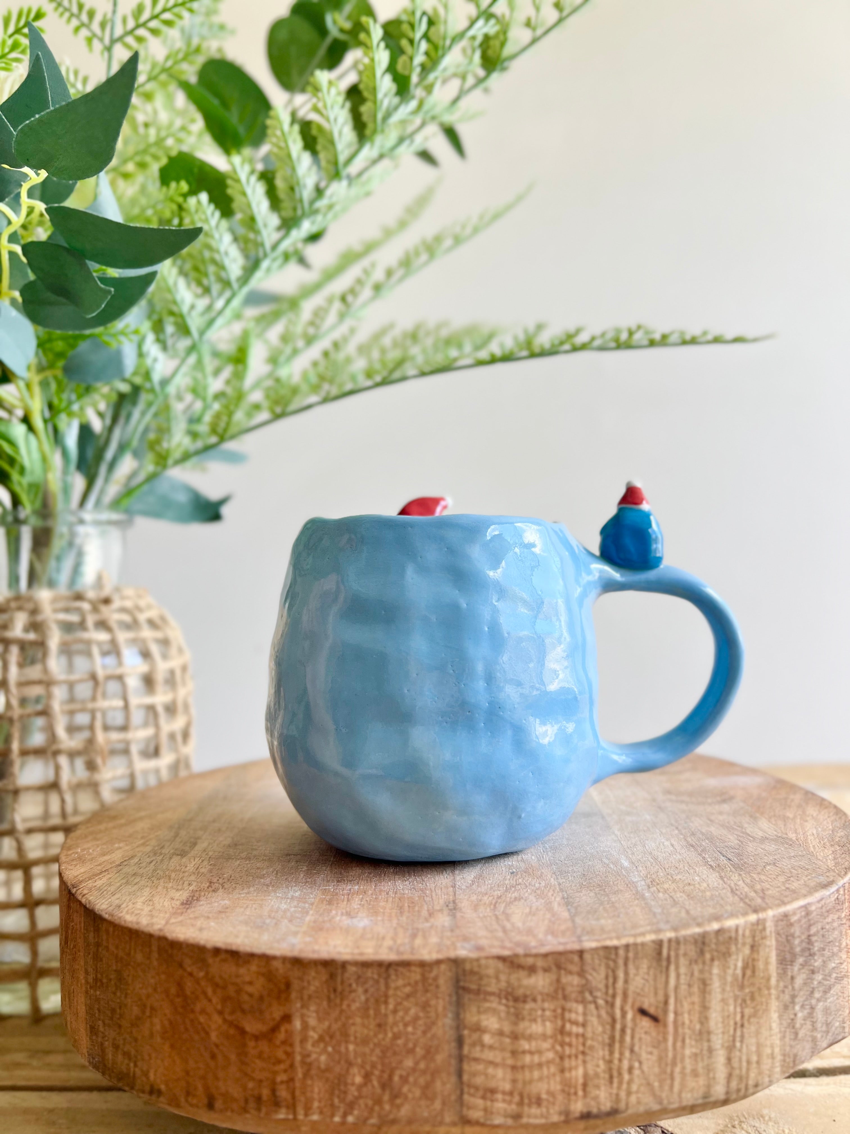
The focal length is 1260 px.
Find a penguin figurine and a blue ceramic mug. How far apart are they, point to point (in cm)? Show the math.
Penguin figurine: at (632, 533), depth: about 36.4 cm
Blue ceramic mug: at (457, 682), depth: about 32.2 cm
Offset in the image plane: about 6.5 cm
Depth offset = 36.4 - 32.2 = 4.2 cm
Straight-line distance = sqrt(offset in the image plane^2 + depth offset^2) = sqrt(6.5^2 + 4.2^2) = 7.7 cm
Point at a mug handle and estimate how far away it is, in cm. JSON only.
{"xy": [714, 686], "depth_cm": 37.4}
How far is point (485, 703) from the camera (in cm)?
32.3
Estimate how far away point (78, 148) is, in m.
0.30
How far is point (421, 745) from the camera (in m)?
0.32
